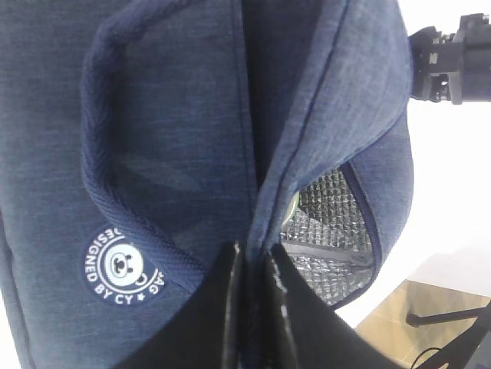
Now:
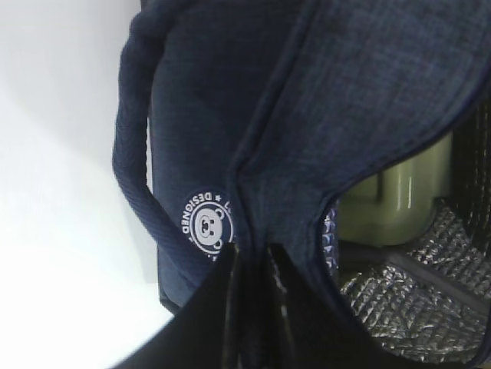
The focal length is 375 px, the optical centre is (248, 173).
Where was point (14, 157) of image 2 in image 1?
out of view
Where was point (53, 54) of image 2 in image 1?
out of view
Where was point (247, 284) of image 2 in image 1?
on the gripper
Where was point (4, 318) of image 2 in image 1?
out of view
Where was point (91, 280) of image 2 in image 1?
out of view
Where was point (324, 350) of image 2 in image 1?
on the gripper
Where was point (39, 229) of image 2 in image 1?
out of view
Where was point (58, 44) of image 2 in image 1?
out of view
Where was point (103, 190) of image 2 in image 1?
out of view
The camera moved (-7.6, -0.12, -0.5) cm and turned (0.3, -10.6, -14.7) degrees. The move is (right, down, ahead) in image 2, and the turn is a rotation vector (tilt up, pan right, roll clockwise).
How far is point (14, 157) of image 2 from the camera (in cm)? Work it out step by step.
Same point in image 1: out of view, so can't triangulate
Estimated depth ≈ 17.7 cm
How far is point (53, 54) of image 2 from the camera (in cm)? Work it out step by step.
Same point in image 1: out of view, so can't triangulate
Estimated depth ≈ 17.5 cm
